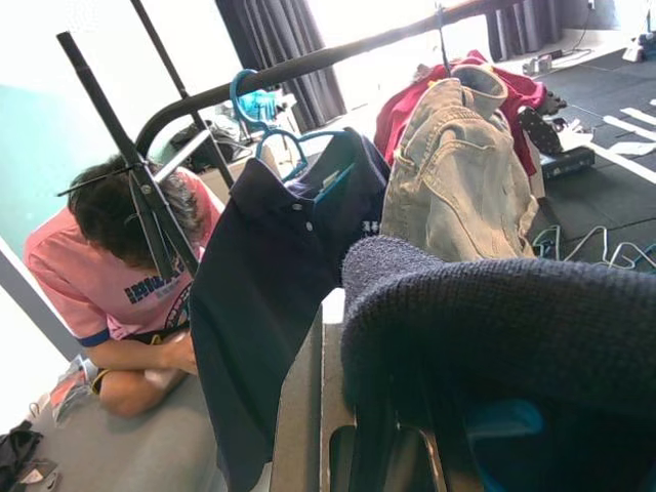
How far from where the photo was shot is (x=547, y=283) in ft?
0.231

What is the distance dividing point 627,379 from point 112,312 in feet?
3.534

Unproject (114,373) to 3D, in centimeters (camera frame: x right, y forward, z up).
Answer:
(-48.8, 93.5, -28.6)

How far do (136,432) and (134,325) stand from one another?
0.840 ft

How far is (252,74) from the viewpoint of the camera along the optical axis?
453 millimetres

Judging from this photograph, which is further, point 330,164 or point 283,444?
point 330,164

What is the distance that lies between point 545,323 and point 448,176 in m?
0.297

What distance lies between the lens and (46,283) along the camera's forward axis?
899 millimetres

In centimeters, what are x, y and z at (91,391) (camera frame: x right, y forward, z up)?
(-59.3, 102.9, -35.9)

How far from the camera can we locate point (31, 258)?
34.58 inches

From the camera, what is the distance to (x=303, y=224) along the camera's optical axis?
1.453 feet

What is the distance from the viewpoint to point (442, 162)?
1.149ft

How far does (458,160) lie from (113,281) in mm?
852

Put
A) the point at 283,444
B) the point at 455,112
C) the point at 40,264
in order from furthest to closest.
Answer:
the point at 40,264 → the point at 455,112 → the point at 283,444

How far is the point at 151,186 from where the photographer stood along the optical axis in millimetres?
488

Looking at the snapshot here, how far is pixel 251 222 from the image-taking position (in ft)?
1.388

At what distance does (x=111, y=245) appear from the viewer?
829mm

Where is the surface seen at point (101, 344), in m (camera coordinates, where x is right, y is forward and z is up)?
(-0.530, 0.962, -0.228)

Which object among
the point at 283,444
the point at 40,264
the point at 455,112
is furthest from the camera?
the point at 40,264

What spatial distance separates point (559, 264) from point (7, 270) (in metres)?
1.402

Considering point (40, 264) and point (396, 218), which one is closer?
point (396, 218)

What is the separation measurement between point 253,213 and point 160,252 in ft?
0.499

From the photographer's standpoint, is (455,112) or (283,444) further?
(455,112)
